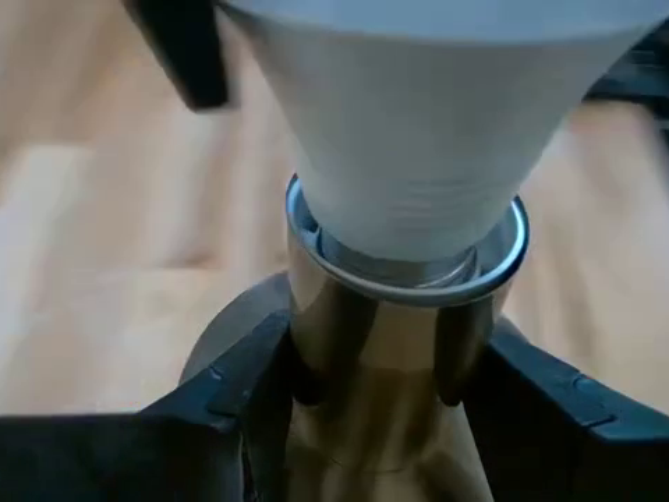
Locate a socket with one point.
402,251
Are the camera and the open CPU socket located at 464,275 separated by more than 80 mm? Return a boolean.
I don't see any open CPU socket in this image.
